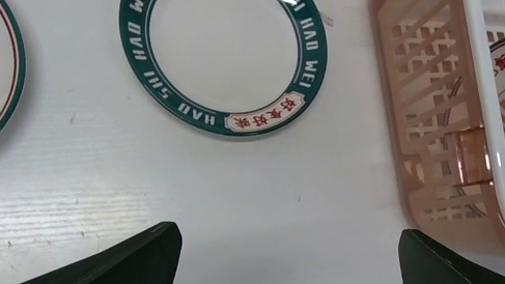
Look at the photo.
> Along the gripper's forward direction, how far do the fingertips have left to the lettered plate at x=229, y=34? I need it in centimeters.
29.2
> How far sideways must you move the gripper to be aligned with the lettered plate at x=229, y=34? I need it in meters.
0.070 to the left
